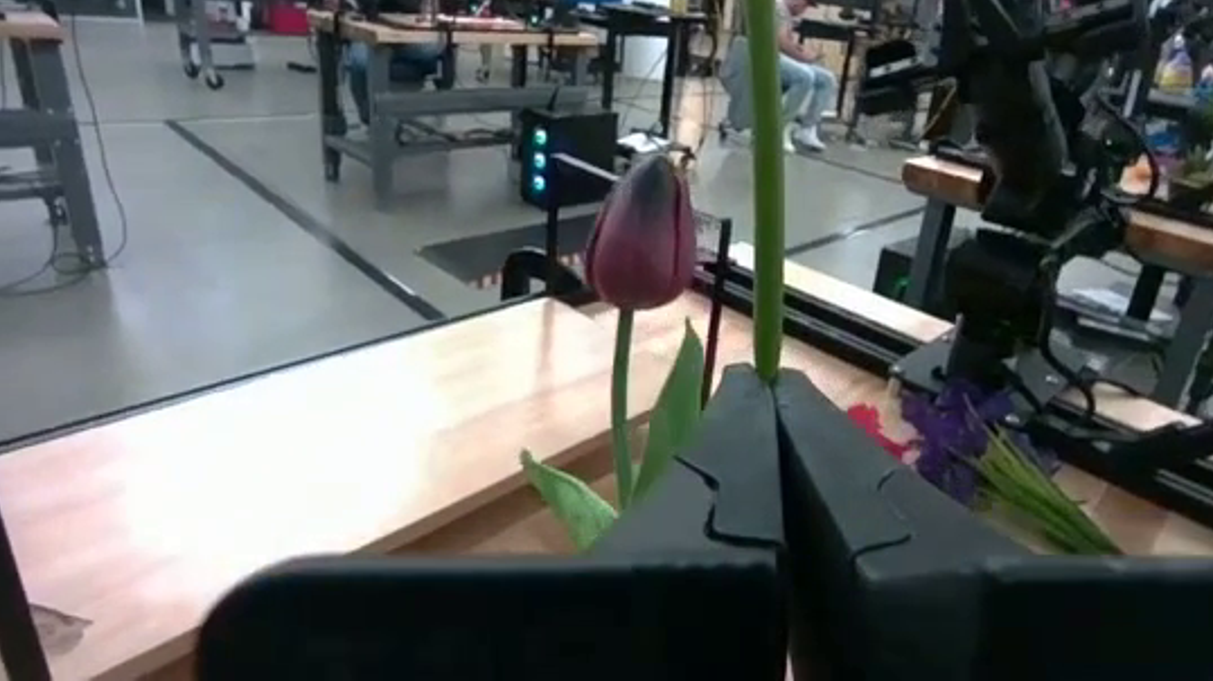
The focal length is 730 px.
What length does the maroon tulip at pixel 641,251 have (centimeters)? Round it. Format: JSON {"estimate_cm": 5}
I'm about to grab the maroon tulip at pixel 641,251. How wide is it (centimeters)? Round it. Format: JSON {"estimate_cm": 3}
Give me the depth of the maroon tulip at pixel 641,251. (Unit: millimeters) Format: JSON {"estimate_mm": 216}
